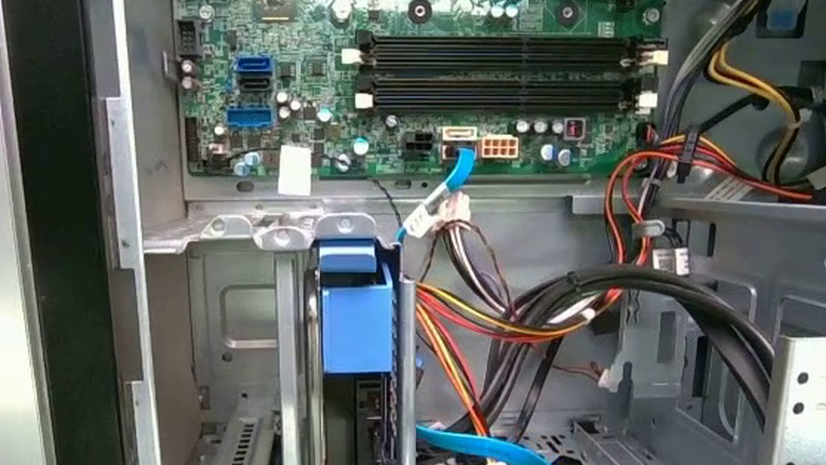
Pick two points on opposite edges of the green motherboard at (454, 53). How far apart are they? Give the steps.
True size ≈ 22.6 cm
Edges: (178, 53), (640, 53)
Size in pixels = 640 - 178 = 462 px
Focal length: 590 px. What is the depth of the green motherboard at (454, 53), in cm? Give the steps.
Depth = focal length · true size / size in pixels = 590 · 22.6 / 462 = 28.9 cm
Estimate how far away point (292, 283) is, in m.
0.175
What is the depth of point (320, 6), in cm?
28.7
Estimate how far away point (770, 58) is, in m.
0.313
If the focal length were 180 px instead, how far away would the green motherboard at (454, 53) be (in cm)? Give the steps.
Depth = focal length · true size / size in pixels = 180 · 22.6 / 462 = 8.8 cm
